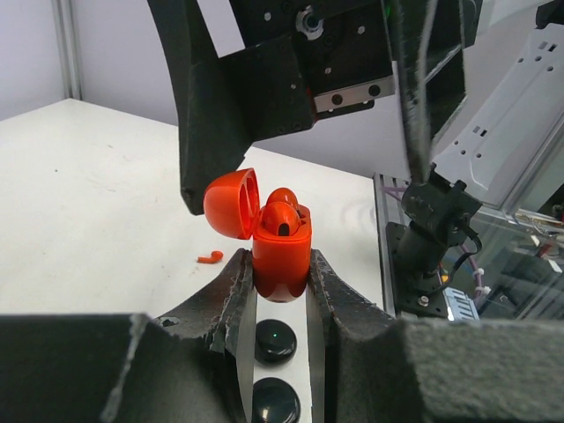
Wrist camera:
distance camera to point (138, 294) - 372 millimeters
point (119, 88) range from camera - 785 millimeters
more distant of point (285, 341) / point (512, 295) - point (512, 295)
